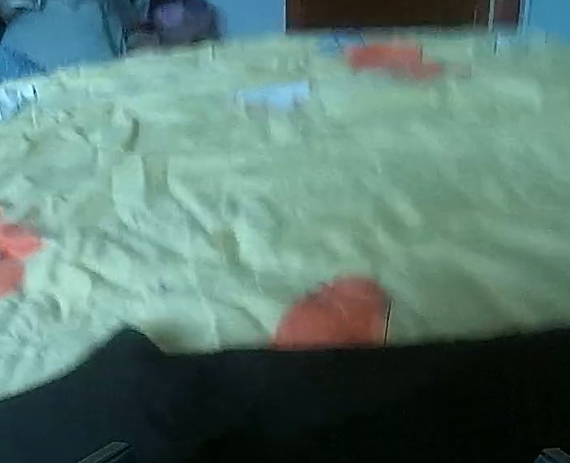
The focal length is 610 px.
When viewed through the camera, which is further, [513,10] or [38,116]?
[513,10]

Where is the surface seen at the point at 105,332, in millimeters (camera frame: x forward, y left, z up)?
(247, 76, -41)

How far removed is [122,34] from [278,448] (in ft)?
6.257

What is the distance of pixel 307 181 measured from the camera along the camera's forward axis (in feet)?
1.155

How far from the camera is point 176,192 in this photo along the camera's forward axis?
13.79 inches

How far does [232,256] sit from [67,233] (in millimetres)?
98

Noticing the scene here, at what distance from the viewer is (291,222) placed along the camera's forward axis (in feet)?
1.032

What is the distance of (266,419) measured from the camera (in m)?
0.192

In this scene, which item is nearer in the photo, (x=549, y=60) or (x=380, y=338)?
(x=380, y=338)

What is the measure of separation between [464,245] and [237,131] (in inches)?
7.75

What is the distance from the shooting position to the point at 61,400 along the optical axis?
0.599ft

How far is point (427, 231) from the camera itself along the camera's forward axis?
299 mm

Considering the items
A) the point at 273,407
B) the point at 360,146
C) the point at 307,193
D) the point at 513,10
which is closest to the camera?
the point at 273,407

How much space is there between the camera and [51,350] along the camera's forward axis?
0.783 ft

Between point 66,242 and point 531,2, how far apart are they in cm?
135.6

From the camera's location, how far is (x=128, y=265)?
286 mm

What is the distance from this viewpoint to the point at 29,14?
5.553ft

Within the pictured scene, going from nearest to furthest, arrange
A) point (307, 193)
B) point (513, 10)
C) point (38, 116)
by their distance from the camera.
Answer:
point (307, 193), point (38, 116), point (513, 10)

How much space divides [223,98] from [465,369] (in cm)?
33.8

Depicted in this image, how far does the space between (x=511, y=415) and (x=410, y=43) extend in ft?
1.680

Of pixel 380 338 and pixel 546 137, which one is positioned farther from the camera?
pixel 546 137

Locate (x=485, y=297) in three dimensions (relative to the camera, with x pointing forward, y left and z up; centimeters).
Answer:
(25.2, -8.6, -2.7)

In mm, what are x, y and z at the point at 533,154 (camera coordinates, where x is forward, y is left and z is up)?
(377, -162, 54)
